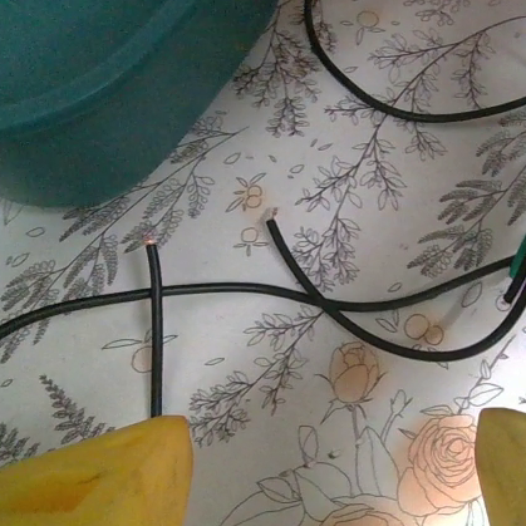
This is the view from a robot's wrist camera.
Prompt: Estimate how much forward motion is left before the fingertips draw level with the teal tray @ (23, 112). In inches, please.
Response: 1.4 inches

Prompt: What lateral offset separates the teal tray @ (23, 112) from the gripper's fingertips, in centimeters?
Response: 6.5 centimeters left

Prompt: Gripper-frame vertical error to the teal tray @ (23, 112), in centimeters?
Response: 5.5 centimeters up

